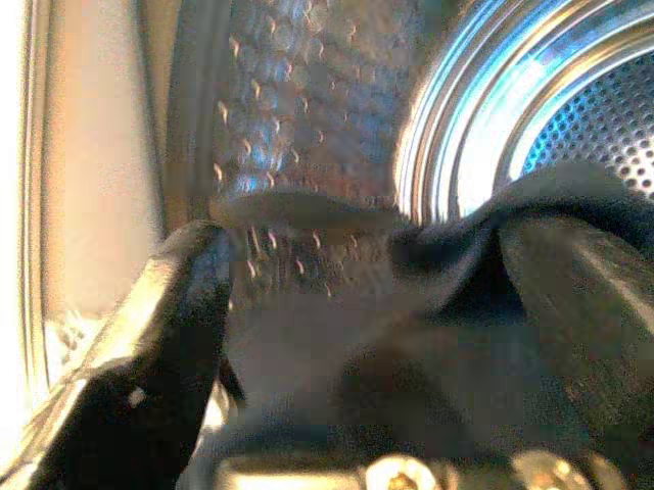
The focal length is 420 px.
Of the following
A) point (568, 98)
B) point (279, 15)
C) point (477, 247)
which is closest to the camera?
point (477, 247)

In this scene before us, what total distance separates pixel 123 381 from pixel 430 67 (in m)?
0.550

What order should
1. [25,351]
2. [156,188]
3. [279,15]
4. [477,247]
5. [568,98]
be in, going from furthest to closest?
1. [568,98]
2. [279,15]
3. [156,188]
4. [25,351]
5. [477,247]

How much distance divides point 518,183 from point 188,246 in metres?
0.075

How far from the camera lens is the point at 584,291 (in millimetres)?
71

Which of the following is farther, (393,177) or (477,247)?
(393,177)

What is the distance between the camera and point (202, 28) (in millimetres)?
294

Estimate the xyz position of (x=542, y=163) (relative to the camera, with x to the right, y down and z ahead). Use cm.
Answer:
(27.4, -10.0, 52.3)

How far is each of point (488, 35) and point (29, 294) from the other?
21.25 inches

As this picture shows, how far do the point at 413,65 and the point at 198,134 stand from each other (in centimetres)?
31.8

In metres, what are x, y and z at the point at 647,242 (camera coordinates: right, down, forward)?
(0.069, 0.000, 0.087)

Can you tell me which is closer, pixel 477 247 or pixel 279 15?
pixel 477 247

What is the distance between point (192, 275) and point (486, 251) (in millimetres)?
68

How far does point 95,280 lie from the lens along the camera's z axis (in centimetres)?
24.0

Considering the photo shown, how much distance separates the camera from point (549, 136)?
0.513 m

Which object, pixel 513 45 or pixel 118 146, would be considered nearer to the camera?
pixel 118 146

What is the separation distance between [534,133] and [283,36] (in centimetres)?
34.0

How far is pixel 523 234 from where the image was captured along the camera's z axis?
3.53 inches

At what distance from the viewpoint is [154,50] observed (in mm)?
264

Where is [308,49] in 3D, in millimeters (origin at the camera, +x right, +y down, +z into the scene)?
(-23, -202, 426)

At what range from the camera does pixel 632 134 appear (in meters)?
0.480

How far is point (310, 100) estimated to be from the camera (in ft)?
1.488

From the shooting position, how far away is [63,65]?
223 millimetres
